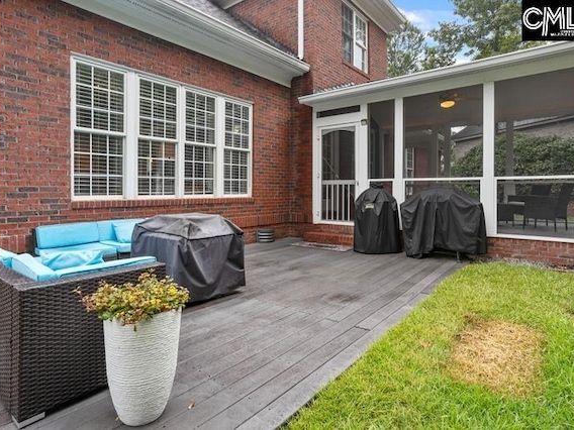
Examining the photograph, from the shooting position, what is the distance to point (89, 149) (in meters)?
5.07

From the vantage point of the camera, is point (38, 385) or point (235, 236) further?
point (235, 236)

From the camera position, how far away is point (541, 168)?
13.1m

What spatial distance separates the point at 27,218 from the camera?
4.45 metres

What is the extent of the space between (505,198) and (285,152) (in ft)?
16.2

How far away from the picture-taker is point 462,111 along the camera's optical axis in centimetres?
912

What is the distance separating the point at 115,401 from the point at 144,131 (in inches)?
185

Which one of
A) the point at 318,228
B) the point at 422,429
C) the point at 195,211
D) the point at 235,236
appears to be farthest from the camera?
the point at 318,228

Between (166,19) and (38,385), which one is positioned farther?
(166,19)

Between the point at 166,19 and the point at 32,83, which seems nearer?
the point at 32,83

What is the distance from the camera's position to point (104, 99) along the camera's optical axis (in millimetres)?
5183

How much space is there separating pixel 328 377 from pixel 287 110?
720 cm

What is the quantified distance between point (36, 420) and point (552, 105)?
35.6ft

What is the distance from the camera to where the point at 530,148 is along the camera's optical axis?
44.6 feet

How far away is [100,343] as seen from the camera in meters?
2.07

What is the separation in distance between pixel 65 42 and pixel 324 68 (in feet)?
18.8

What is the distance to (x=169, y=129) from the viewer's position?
6.01m

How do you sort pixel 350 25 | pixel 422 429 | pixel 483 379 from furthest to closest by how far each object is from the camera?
pixel 350 25
pixel 483 379
pixel 422 429

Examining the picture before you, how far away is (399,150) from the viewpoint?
7.07 m

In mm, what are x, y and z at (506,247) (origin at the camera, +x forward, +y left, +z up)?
(5929, -3571, -535)

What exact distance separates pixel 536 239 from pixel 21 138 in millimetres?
7444

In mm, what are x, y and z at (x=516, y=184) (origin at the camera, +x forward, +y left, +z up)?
(9811, -6176, 828)

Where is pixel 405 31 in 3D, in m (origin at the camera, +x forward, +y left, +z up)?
(24.06, -7.89, 12.22)
